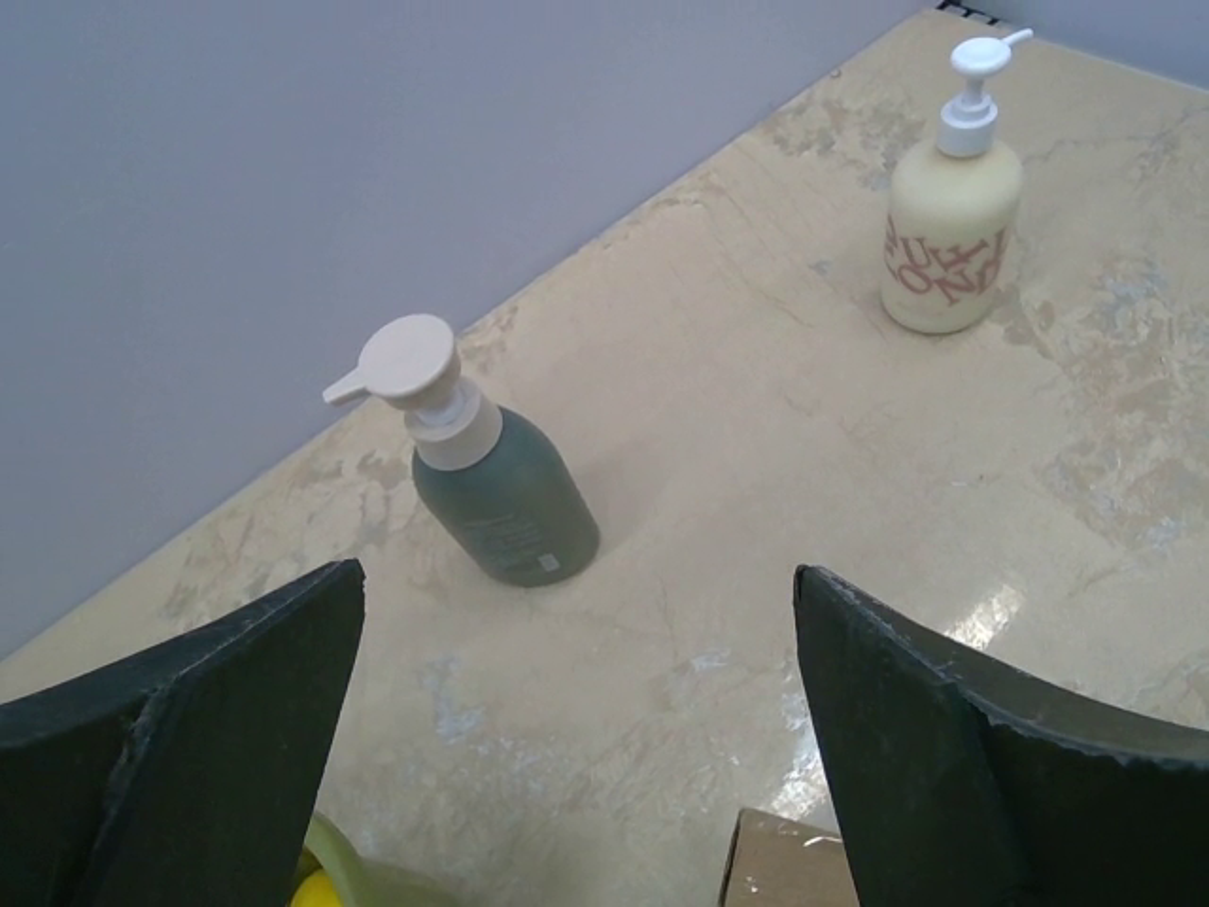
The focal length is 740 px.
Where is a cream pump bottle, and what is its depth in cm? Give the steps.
Position in the image: (954, 188)
Edges: (941, 332), (971, 39)
Span in the image = sqrt((971 - 941)^2 + (332 - 39)^2) = 295 px
True span ≈ 18.6 cm
Distance from the camera = focal length * true span / span in the image = 740 * 18.6 / 295 = 46.7 cm
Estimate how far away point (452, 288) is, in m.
0.605
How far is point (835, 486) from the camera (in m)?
0.480
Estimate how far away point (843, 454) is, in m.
0.492
